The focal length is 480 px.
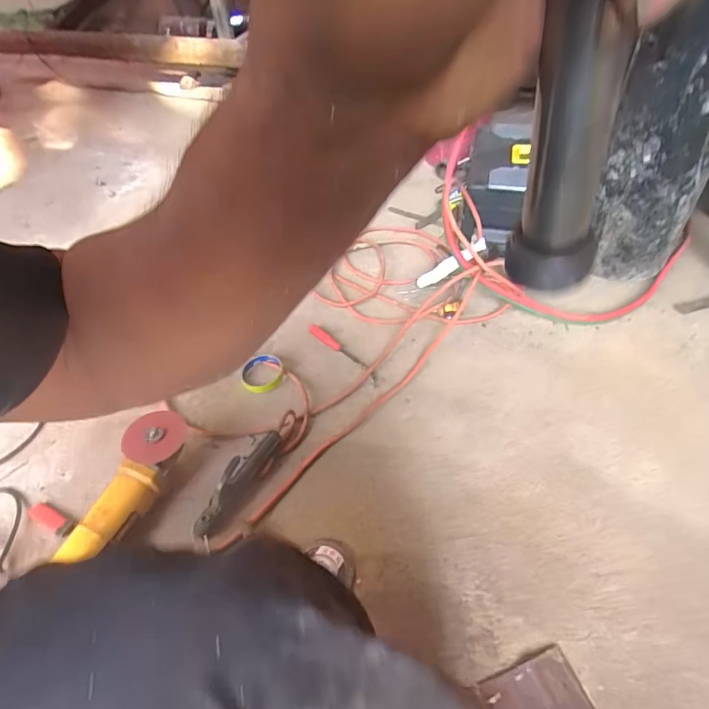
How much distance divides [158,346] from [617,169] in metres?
1.094

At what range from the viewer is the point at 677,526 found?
70.1 cm

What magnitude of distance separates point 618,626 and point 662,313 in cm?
73.1

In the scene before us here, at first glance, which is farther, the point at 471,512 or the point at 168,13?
the point at 168,13

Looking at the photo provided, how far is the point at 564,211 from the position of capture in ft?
0.485

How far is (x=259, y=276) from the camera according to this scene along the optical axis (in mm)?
194

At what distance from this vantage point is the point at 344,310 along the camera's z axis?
3.583 ft

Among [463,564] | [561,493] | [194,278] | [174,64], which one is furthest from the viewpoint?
[174,64]

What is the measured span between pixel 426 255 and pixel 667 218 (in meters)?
0.573

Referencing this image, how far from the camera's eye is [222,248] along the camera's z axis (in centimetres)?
18.3

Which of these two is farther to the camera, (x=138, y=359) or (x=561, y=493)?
(x=561, y=493)

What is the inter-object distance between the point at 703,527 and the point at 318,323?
77.9cm

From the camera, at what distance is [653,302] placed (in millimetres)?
1087

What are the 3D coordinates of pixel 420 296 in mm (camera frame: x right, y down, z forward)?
(153, -133, 1097)

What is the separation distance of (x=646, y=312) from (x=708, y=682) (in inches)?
29.13

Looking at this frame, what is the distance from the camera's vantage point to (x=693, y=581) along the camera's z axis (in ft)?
2.112

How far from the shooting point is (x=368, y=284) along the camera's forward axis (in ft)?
3.880

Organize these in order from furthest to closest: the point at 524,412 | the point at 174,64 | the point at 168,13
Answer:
the point at 168,13 > the point at 174,64 > the point at 524,412

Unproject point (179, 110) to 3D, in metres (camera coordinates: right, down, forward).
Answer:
(-0.777, -1.086, 2.113)

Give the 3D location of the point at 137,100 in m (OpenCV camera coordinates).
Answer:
(-1.032, -1.210, 2.261)

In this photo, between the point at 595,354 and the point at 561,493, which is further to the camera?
the point at 595,354

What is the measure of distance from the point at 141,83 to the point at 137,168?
84.1 cm

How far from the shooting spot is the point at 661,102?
924 mm
